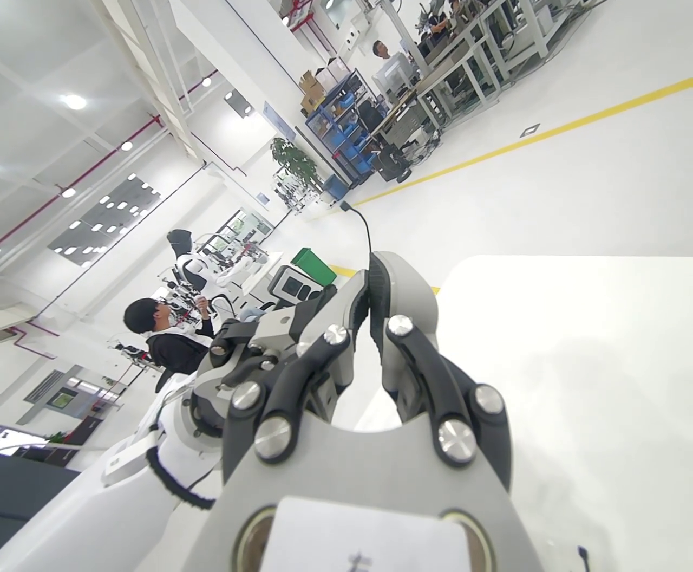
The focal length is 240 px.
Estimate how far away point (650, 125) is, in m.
1.244
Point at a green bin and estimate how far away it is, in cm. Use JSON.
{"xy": [306, 261], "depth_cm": 251.7}
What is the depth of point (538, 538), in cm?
20.5
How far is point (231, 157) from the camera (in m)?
5.768
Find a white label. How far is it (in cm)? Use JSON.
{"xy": [314, 535], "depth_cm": 4.1}
